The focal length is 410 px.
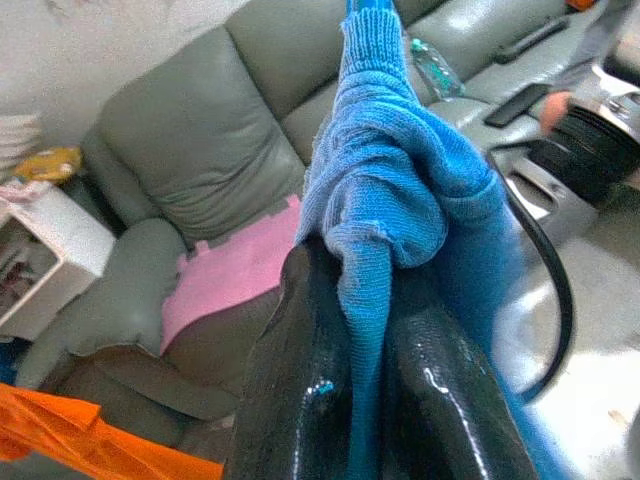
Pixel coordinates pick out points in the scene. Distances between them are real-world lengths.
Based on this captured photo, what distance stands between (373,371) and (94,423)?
95.0 centimetres

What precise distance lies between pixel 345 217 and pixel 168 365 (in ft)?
3.542

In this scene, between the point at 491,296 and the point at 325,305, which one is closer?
the point at 325,305

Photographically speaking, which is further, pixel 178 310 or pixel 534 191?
pixel 178 310

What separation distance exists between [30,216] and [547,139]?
3.850 ft

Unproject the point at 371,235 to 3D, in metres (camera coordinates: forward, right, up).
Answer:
(0.069, 0.008, 0.000)

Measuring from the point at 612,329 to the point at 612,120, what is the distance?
93.4 cm

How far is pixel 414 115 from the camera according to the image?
0.080 m

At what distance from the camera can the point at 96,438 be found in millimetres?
824

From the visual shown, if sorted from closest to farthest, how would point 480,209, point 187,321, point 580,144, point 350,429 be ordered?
1. point 350,429
2. point 480,209
3. point 580,144
4. point 187,321

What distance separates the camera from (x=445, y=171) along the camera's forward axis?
77mm

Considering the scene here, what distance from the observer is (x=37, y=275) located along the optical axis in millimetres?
1088

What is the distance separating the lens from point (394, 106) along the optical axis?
0.265 ft

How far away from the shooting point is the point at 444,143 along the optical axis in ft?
0.264

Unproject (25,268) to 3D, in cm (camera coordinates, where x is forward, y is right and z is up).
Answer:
(110.7, -81.6, -8.3)

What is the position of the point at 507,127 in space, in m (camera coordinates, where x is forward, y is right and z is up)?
(1.042, 0.474, 0.285)

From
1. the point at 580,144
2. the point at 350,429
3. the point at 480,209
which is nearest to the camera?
the point at 350,429

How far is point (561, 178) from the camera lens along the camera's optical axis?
24.3 centimetres

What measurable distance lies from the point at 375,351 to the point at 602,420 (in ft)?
3.431

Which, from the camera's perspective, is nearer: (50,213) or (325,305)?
(325,305)

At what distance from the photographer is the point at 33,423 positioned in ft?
2.602

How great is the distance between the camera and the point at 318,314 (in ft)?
0.213

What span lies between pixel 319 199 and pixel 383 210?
1.7 centimetres
